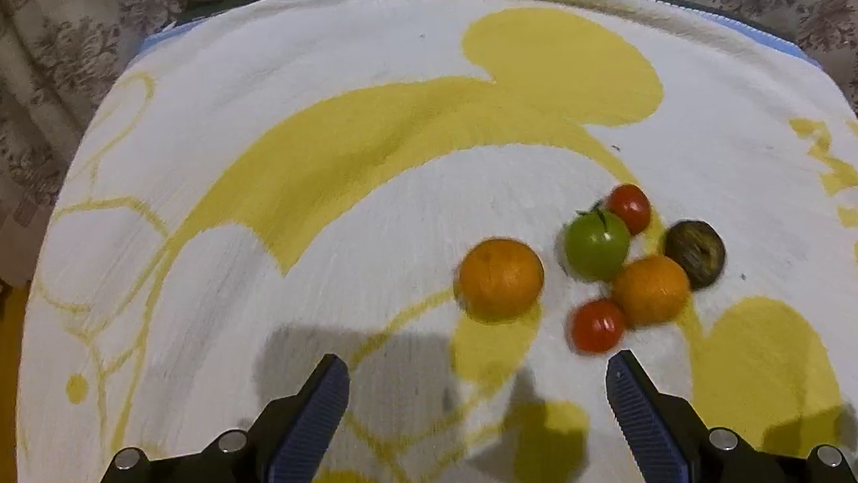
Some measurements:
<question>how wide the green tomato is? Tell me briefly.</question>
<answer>roughly 3 centimetres</answer>
